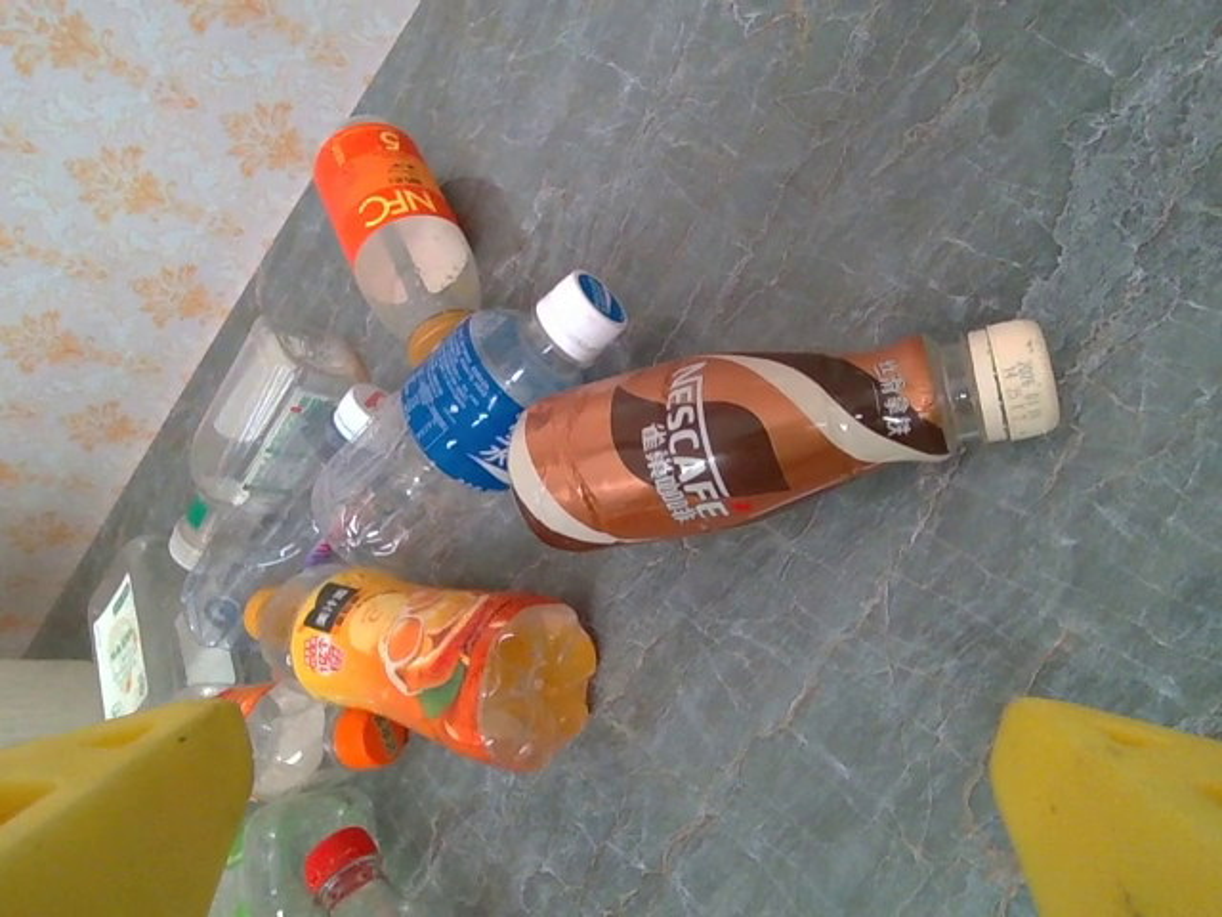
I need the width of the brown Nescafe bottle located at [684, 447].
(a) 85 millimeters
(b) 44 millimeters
b
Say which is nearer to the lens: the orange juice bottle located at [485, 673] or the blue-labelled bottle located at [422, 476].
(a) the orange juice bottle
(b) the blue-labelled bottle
a
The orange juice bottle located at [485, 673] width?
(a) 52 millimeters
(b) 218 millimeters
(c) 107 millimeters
a
